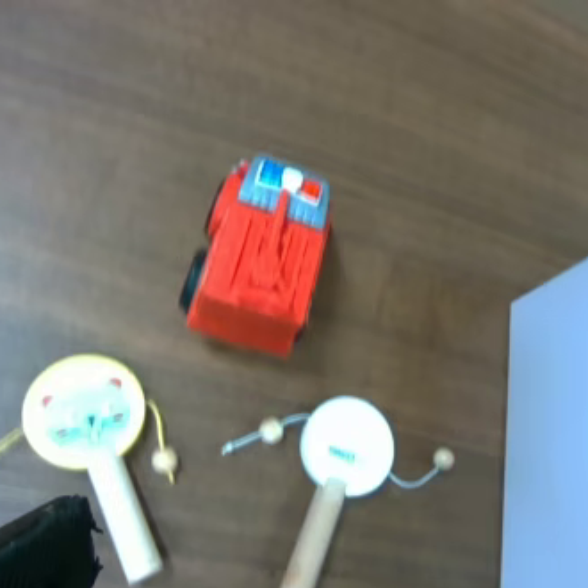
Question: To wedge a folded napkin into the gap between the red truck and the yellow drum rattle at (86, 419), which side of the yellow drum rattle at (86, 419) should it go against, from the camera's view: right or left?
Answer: Right.

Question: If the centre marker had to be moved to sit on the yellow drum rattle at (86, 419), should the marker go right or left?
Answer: Left.

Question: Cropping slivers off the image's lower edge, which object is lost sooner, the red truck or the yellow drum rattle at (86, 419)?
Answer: The yellow drum rattle.

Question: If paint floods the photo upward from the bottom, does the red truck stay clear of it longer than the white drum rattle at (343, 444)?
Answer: Yes.

